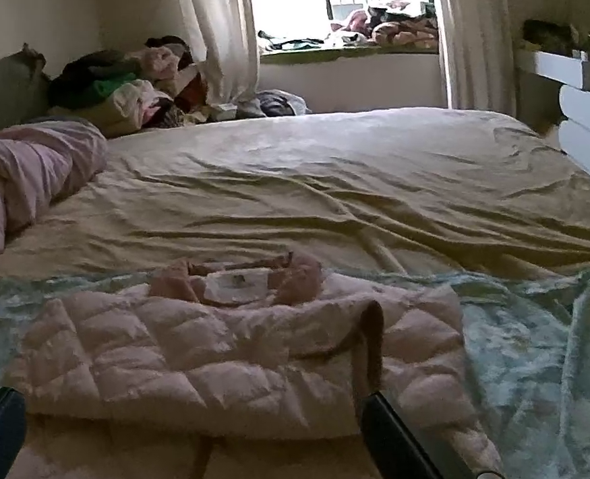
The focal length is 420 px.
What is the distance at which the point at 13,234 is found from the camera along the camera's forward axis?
911 millimetres

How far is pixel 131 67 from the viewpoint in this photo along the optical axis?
1.925m

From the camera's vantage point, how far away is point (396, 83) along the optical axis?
252.9cm

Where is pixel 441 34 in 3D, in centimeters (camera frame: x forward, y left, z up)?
(221.7, -96.6, 124.7)

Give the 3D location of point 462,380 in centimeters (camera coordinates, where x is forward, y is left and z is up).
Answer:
(35.5, -16.6, -12.6)

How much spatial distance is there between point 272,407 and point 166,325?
162 millimetres

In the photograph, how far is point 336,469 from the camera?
0.970ft

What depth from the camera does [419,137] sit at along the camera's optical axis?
3.886ft

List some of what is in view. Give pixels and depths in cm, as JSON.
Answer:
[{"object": "rumpled beige bedsheet", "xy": [333, 188], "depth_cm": 88.1}]

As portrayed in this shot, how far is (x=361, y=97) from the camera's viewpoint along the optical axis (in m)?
2.600

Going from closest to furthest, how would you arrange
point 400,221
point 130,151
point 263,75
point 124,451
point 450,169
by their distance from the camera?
1. point 124,451
2. point 400,221
3. point 450,169
4. point 130,151
5. point 263,75

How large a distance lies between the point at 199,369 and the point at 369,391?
0.156 meters

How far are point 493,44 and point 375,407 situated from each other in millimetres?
2759

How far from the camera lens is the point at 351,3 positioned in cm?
286.0

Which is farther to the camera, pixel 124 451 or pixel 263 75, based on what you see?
pixel 263 75

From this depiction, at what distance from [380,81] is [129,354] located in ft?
8.418

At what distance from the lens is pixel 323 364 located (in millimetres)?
340

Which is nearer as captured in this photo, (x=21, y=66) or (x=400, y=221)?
(x=400, y=221)
